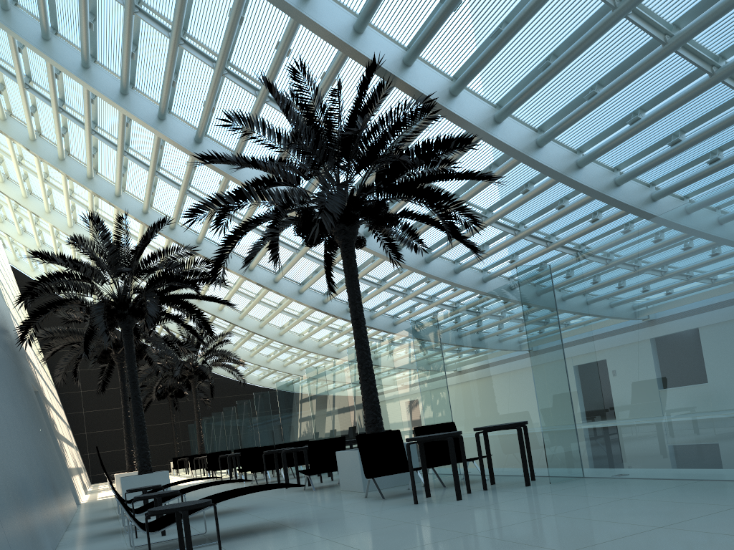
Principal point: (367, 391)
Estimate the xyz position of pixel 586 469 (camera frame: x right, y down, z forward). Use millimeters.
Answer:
(2640, 941, 7510)

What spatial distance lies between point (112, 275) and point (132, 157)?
578 cm

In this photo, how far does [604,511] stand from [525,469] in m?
2.34

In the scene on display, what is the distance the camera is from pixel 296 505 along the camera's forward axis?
353 inches

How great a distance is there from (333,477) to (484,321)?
6.00 meters

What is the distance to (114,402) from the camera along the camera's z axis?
37.0 m

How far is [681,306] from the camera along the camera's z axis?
6087 millimetres

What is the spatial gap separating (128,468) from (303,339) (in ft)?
35.7

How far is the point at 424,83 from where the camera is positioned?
423 inches

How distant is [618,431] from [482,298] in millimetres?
3012

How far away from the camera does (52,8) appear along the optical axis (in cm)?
1367

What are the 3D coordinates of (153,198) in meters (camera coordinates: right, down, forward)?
(-6.91, -6.24, 20.17)

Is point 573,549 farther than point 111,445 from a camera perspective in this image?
No

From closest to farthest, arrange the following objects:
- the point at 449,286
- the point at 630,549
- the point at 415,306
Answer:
1. the point at 630,549
2. the point at 449,286
3. the point at 415,306

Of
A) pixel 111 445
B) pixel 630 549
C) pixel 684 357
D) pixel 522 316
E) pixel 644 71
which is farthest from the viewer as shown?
pixel 111 445

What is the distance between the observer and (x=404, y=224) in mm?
11928

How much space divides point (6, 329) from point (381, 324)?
13.1m

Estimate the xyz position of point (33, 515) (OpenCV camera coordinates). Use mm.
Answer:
(-3689, 1381, 6909)

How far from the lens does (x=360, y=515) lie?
23.1 ft

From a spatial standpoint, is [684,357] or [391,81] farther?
[391,81]

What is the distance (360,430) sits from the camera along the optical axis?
12.6 meters

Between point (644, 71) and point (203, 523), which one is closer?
point (203, 523)

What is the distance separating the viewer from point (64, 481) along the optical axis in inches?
559
